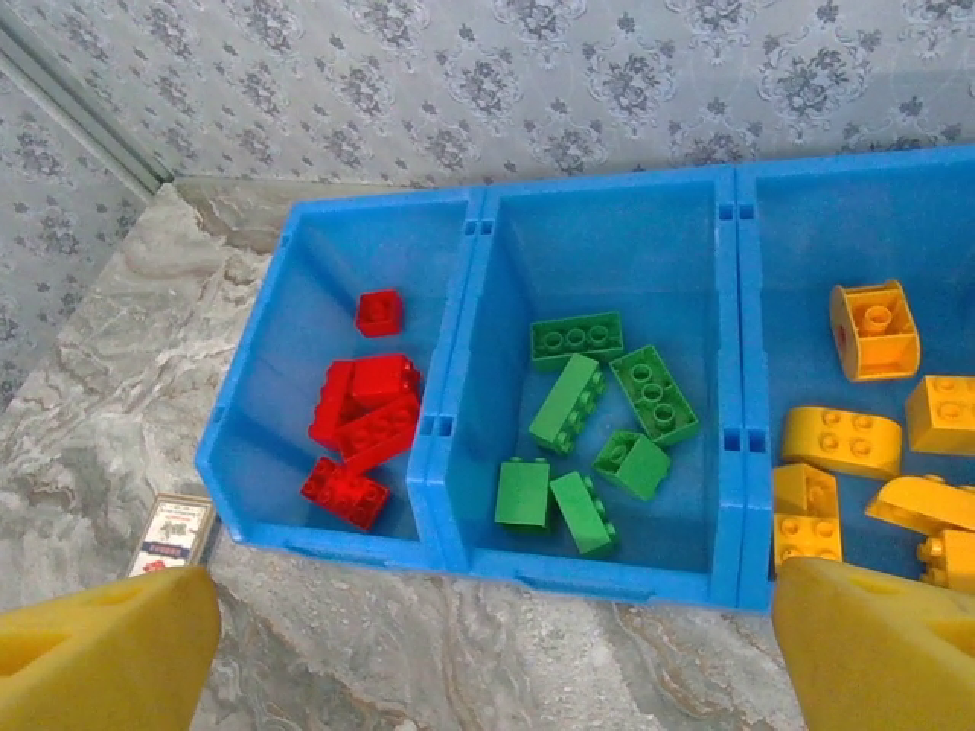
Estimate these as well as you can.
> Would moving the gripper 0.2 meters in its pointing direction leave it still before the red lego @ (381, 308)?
yes
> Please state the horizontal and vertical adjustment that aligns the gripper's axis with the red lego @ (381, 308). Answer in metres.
left 0.088; down 0.093
